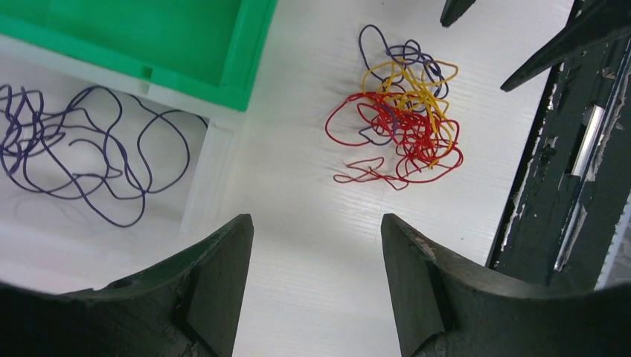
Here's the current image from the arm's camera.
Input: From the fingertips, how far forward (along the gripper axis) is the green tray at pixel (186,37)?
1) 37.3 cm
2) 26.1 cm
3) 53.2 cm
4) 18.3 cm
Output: 4) 18.3 cm
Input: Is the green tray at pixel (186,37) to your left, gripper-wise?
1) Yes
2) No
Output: 1) Yes
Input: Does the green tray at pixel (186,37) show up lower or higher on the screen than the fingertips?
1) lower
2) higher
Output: 2) higher
